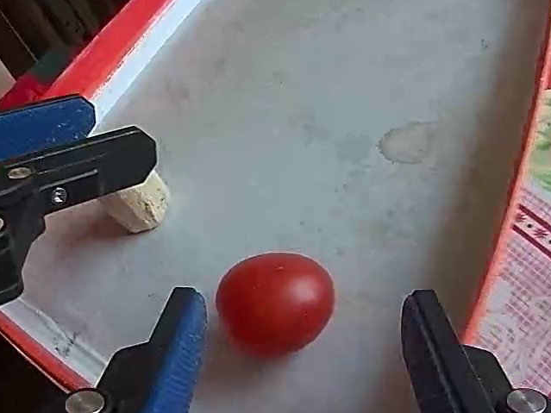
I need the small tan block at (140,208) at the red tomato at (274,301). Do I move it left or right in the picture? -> right
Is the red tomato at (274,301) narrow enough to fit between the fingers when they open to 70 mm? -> yes
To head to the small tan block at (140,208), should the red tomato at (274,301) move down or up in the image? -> up
